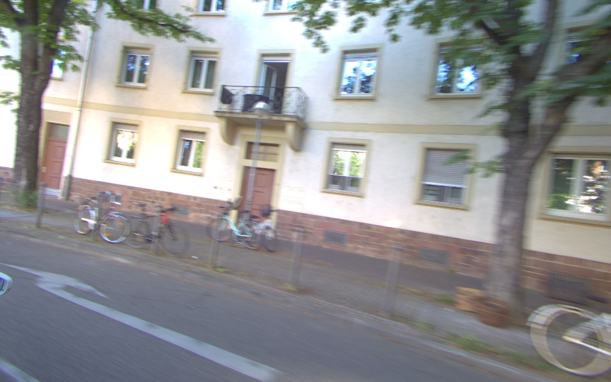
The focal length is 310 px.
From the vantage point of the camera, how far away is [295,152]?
1096 centimetres

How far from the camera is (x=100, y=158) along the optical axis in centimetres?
1285

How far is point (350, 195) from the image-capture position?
10145 millimetres

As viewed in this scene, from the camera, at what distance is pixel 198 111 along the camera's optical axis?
40.0 ft

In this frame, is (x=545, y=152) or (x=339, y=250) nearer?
(x=545, y=152)

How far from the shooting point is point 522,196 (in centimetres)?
518

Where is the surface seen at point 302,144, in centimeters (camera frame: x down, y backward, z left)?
(-183, -1092, 16)

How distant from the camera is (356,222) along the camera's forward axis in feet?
32.6

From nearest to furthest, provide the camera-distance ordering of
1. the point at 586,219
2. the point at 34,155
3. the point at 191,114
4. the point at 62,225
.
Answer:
the point at 586,219
the point at 62,225
the point at 34,155
the point at 191,114

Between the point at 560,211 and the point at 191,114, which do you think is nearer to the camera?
the point at 560,211

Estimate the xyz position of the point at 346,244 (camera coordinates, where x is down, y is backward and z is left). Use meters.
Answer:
(1.39, -10.09, -1.26)

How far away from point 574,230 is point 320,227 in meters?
6.59

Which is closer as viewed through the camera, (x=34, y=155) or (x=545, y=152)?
(x=545, y=152)

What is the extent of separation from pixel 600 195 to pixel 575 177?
65 centimetres

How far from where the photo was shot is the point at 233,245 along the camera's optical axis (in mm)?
8562

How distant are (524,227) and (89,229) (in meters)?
8.91

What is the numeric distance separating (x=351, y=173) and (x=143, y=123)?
28.2 feet

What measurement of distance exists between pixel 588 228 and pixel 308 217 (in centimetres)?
729

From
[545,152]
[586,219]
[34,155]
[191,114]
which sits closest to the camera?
[545,152]

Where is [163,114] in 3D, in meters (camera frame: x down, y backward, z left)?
(-3.24, -12.46, 5.67)

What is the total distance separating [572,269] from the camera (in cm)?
736

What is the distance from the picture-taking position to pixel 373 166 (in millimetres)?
9921

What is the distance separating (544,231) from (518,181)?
143 inches
